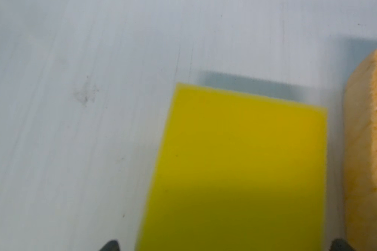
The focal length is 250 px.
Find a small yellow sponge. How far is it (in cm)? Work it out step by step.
Position in the image: (234, 188)
Edge pixels: (146, 201), (323, 231)
Size in pixels = √((323 - 146)² + (231 - 201)²) = 180 px
Real size ≈ 6.8 cm
Depth = focal length × real size / size in pixels = 250 × 6.8 / 180 = 9.4 cm
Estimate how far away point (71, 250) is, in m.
0.12
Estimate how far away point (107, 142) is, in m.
0.13
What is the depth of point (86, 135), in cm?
13.4
